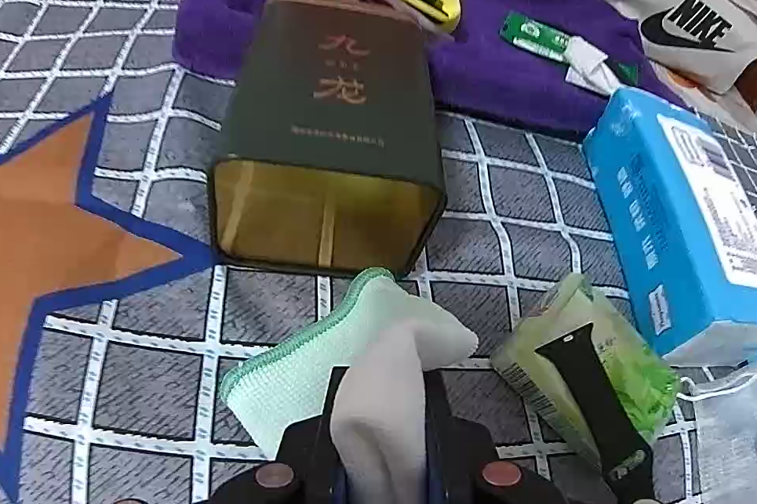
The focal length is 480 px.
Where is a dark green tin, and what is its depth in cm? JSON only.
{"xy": [329, 132], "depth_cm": 15.4}
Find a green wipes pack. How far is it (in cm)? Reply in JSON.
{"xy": [620, 375], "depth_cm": 18.2}
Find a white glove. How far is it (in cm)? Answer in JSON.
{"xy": [393, 343], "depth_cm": 9.9}
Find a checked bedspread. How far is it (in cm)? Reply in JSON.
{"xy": [139, 343], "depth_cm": 15.9}
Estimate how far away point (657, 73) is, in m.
0.437
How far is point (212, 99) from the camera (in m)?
0.233
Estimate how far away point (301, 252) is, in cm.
18.6
